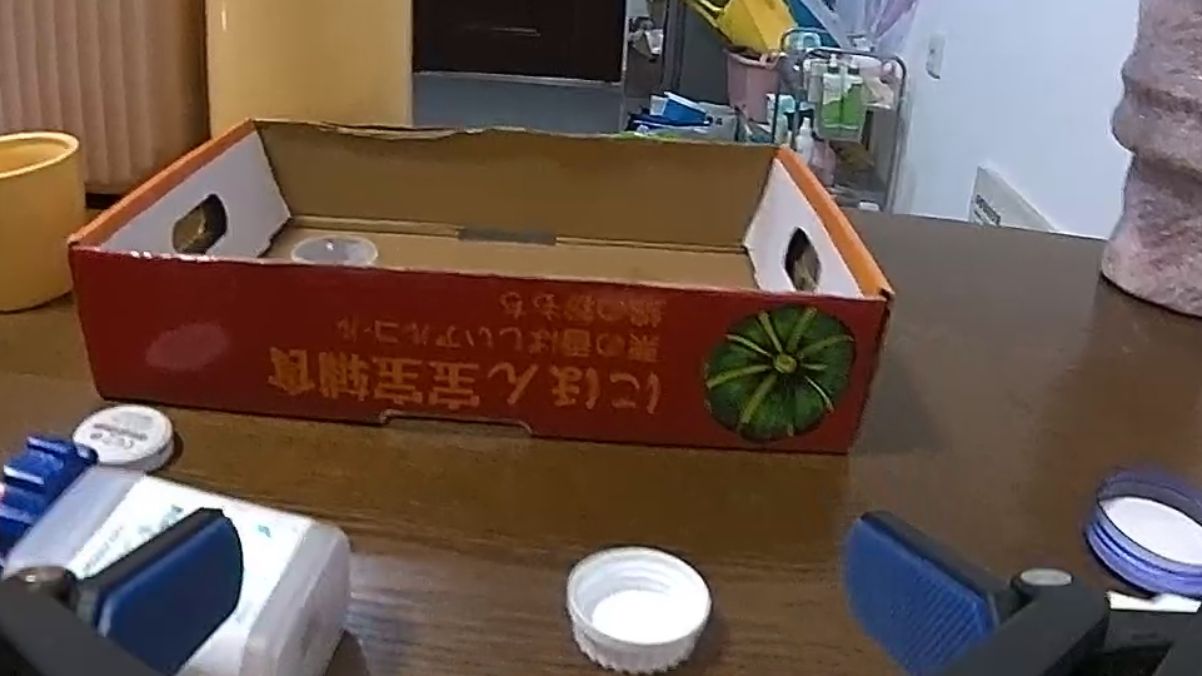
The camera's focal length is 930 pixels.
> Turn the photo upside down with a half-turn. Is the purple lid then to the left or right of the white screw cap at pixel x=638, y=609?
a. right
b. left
b.
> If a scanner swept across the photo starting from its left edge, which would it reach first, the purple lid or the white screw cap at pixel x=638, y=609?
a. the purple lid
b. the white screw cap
b.
